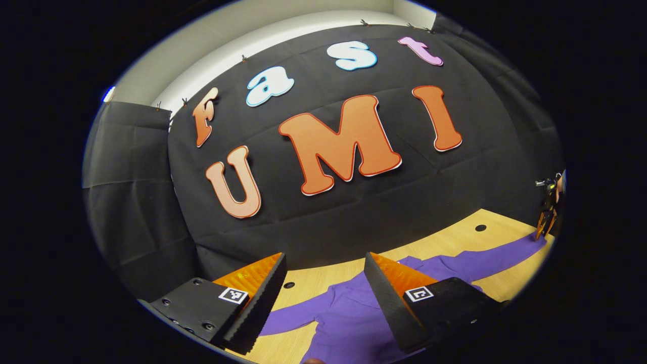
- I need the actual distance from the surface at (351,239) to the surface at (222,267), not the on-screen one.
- 42.0 centimeters
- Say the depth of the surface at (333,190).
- 27.8 centimeters
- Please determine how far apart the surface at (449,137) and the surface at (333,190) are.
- 25.1 centimeters
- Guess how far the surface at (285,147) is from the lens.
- 27.5 centimeters
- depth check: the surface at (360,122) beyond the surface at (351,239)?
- no
